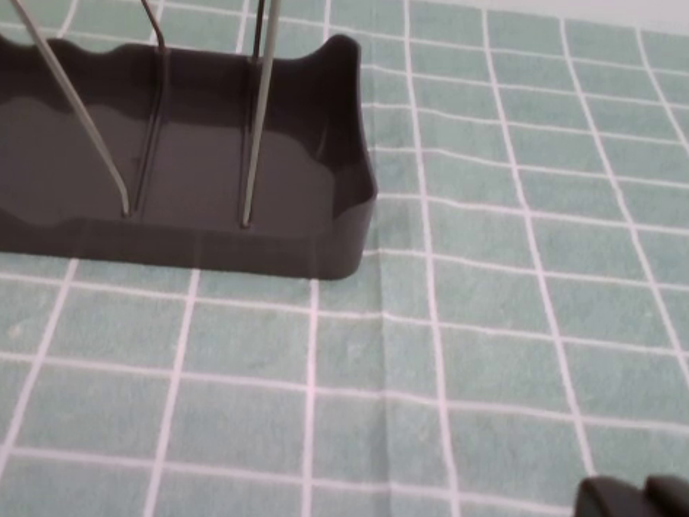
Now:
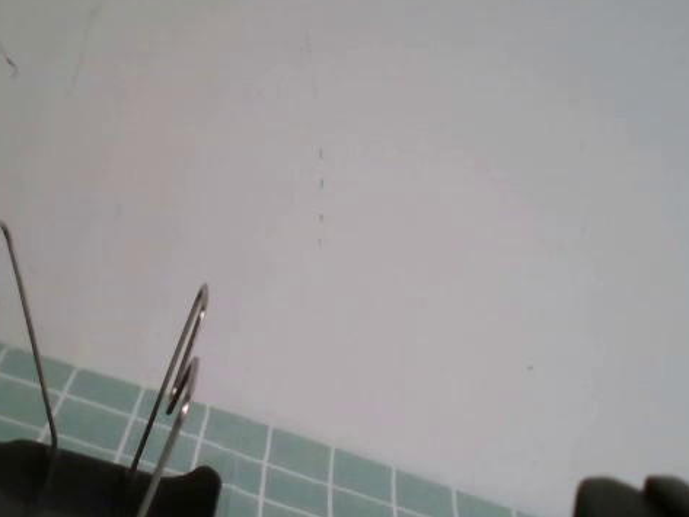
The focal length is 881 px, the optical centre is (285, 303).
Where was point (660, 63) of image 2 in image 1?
out of view
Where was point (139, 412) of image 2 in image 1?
[249, 9]
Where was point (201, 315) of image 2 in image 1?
out of view
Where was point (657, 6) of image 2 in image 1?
out of view
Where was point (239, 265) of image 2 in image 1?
out of view
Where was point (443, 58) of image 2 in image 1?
out of view
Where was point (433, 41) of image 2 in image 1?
out of view
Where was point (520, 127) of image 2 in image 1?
out of view
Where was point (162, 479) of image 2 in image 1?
[291, 63]
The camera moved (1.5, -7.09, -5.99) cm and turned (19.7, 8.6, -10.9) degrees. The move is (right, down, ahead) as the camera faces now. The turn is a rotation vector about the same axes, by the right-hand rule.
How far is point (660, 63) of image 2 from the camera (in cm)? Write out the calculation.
Same point in image 1: out of view, so can't triangulate
Estimated depth ~ 50.7 cm
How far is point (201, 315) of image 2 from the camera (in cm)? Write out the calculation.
Same point in image 1: out of view, so can't triangulate
Estimated depth ~ 59.2 cm
